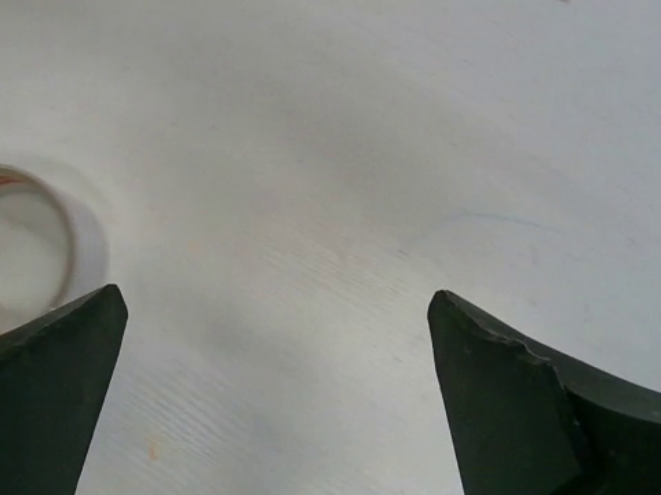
Looking through the camera, pixel (592, 193) is about 313 millimetres away.
From where the picture was taken, pixel (120, 384) is about 272 millimetres away.
Pixel (530, 98) sits 314 millimetres from the camera.
The vector from pixel (387, 22) to pixel (592, 193) has a length of 152 millimetres.
As the crow flies, pixel (120, 384) to pixel (559, 147) is 274 millimetres.
